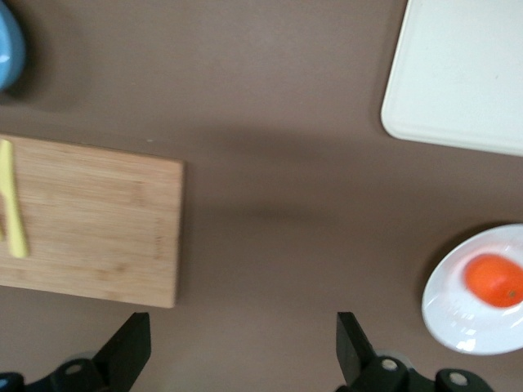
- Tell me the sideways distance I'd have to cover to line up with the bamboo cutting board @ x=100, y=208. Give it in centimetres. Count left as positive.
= 21.8
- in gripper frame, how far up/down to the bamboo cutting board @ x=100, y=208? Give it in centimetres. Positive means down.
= -2.5
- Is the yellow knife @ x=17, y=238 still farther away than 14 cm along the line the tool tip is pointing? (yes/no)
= yes
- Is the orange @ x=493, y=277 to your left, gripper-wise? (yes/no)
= no
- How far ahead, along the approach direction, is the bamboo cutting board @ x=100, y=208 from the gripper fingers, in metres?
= 0.279
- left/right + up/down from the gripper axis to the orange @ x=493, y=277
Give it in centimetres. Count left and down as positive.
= (-32.3, 6.7)
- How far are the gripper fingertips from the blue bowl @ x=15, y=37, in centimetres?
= 39.9
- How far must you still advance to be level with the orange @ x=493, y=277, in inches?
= 10.3
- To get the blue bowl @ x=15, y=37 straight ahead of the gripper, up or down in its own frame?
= up
